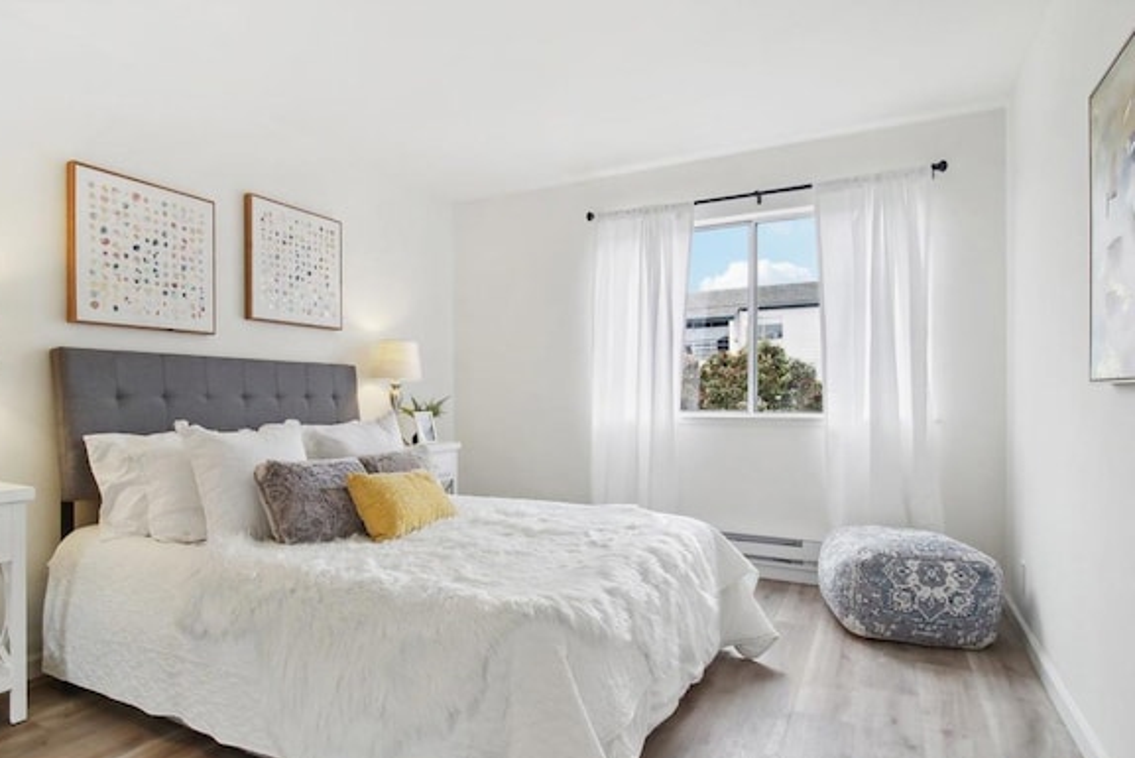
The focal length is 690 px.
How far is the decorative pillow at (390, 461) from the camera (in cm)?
290.7
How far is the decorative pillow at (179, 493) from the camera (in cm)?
247.3
